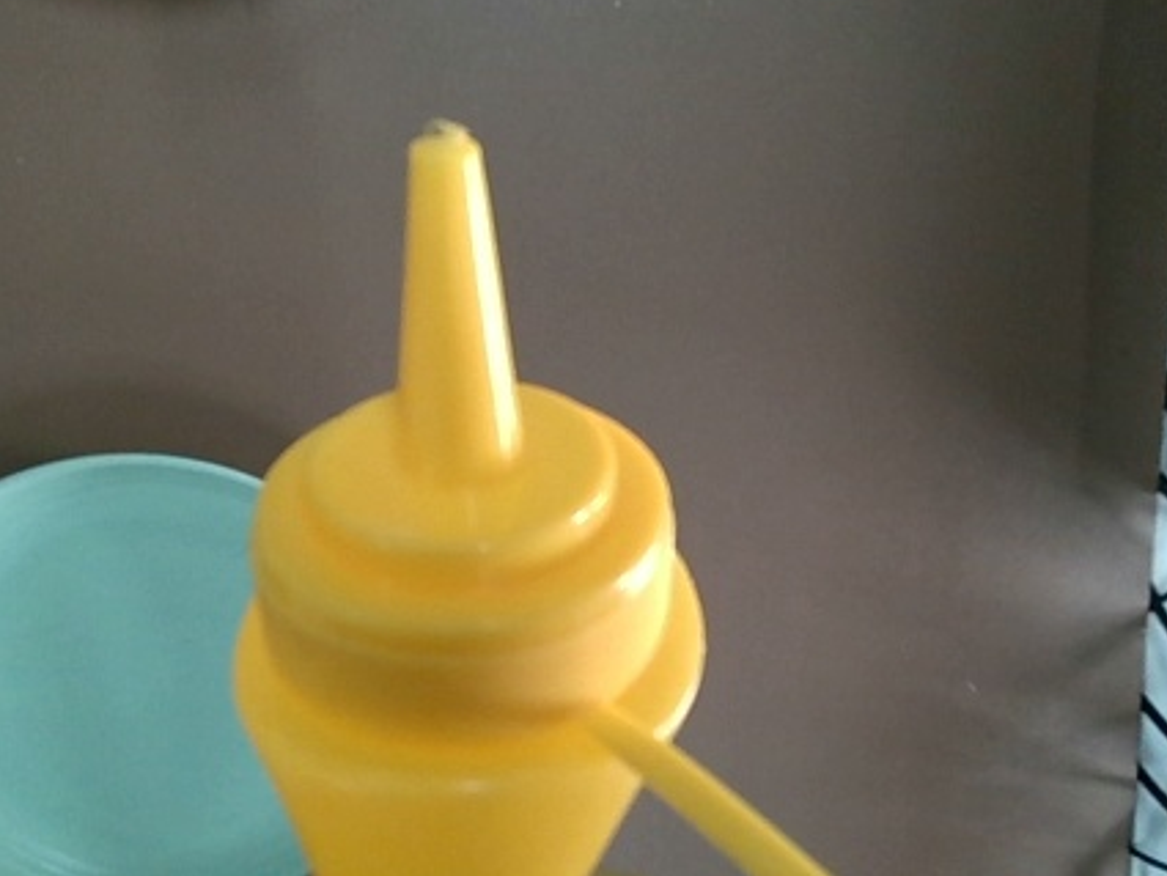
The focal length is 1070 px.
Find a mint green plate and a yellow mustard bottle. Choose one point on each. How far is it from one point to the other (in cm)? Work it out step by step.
Mint green plate: at (50, 762), depth ≈ 39.4 cm
Yellow mustard bottle: at (470, 578), depth ≈ 8.6 cm
Gap across the image ≈ 21.6 cm
Depth gap = 39.4 − 8.6 = 30.8 cm
Distance = √(gap across the image² + depth gap²) = √(21.6² + 30.8²) = 37.6 cm
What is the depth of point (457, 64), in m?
0.366
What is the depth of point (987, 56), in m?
0.401
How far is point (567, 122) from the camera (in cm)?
37.9
